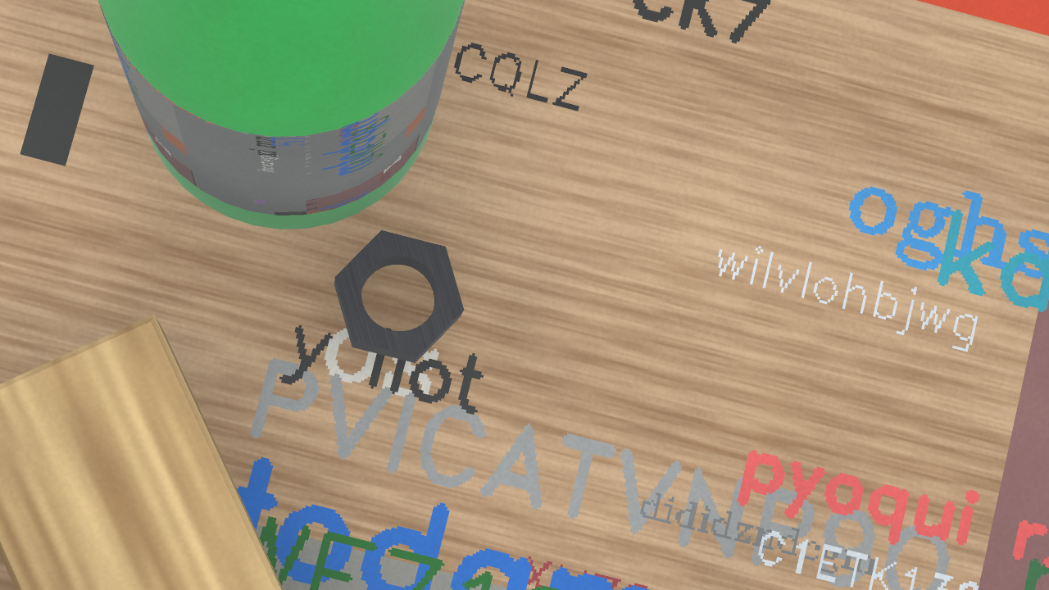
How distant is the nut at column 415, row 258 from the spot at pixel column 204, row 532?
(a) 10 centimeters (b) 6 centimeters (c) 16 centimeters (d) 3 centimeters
(b)

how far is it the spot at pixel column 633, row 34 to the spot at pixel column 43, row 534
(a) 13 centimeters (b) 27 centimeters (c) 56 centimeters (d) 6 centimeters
(a)

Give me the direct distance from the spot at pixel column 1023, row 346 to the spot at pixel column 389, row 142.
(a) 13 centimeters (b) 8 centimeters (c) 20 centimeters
(a)

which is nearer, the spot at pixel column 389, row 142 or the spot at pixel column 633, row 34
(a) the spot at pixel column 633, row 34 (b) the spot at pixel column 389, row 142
(b)

